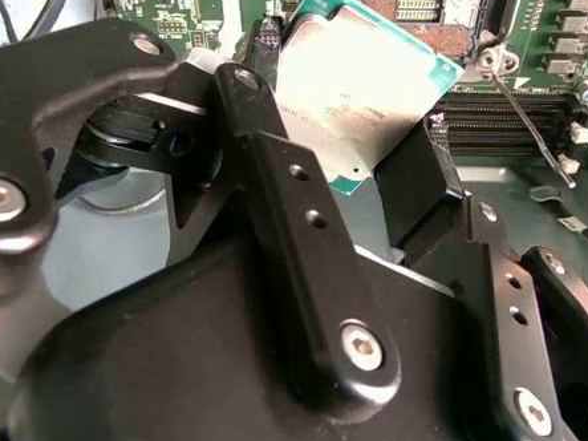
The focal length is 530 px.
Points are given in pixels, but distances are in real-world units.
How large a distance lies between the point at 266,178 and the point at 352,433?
41 mm

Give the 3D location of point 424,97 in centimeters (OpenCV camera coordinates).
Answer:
(3.7, -3.5, 14.9)

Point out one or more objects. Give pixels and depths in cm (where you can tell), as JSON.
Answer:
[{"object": "cpu", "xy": [361, 80], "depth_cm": 14.6}, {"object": "thin metal lever", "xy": [528, 122]}]

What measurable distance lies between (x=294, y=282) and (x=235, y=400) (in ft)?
0.058

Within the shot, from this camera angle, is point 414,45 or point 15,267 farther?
point 414,45

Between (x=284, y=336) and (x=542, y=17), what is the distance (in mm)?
223

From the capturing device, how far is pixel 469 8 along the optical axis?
0.227 m

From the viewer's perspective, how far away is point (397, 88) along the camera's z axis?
0.148 m

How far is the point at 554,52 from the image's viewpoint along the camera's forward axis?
24.0cm

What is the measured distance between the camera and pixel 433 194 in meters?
0.137

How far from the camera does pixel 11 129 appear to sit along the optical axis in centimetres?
7.1

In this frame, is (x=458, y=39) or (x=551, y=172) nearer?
(x=458, y=39)

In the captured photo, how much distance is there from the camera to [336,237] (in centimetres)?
8.2

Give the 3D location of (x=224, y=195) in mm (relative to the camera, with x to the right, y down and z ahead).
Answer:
(-13, -5, 98)

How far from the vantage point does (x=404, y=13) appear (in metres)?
0.231

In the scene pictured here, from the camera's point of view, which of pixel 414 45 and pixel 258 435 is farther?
pixel 414 45

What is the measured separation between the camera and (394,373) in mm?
67

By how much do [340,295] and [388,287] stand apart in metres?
0.019
